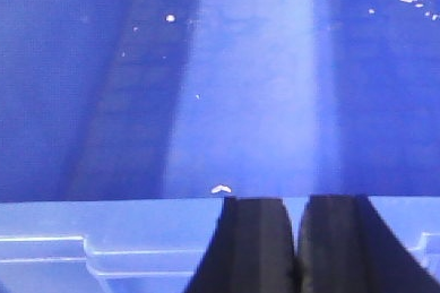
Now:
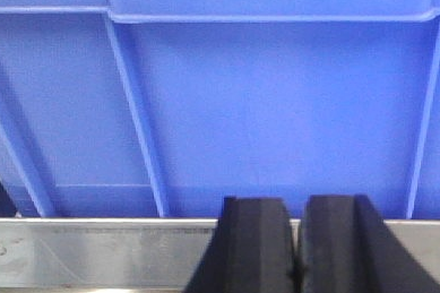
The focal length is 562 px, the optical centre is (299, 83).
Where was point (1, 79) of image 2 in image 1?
out of view
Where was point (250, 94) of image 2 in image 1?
hidden
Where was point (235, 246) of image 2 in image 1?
on the gripper
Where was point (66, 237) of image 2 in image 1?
out of view
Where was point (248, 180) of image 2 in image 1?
out of view
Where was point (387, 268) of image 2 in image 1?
on the gripper
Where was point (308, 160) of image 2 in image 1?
out of view
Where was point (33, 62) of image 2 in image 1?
[11, 269]
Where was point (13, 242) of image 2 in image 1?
out of view
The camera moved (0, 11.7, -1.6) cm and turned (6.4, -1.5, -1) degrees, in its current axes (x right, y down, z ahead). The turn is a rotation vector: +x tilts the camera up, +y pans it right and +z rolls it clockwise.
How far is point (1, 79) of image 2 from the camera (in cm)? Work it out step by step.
Same point in image 1: out of view, so can't triangulate
Depth by eye ≈ 26.4 cm
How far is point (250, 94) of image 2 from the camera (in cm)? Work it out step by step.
Same point in image 1: hidden, so can't triangulate
Depth by eye ≈ 26.7 cm
